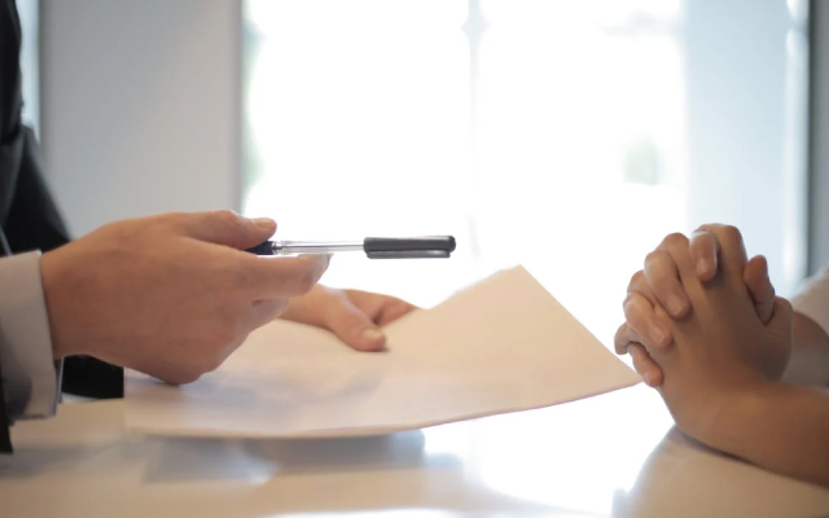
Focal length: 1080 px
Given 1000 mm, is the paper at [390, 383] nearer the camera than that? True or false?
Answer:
true
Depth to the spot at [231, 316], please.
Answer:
570 mm
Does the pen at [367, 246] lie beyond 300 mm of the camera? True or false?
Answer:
true
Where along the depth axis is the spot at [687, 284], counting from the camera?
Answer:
587 mm
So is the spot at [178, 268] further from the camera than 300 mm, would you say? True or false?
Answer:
true
